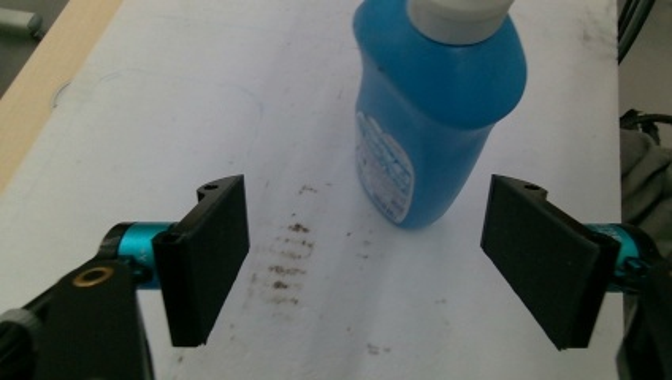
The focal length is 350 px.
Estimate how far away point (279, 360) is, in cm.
24.0
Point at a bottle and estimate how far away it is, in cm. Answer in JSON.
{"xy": [444, 75], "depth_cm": 12.4}
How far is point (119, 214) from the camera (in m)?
0.285
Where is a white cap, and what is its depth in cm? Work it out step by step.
Location: (454, 21)
Endpoints: (412, 22), (501, 22)
Span in pixels = 501 - 412 = 89 px
True span ≈ 2.9 cm
Depth = focal length · true span / span in pixels = 350 · 2.9 / 89 = 11.4 cm
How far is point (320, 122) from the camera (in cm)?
30.7
